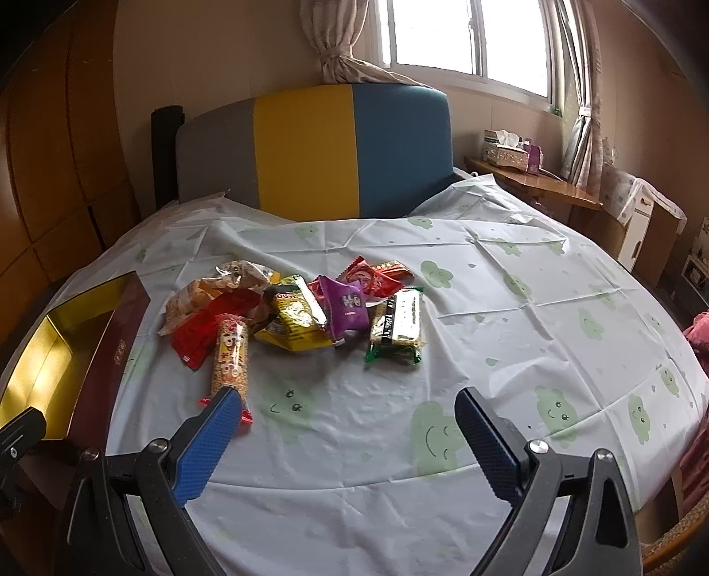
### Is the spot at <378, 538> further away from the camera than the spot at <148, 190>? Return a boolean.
False

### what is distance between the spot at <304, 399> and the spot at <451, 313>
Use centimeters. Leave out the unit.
18.9

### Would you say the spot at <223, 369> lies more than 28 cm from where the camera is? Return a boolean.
False

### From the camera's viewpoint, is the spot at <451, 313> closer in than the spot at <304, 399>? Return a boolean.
False

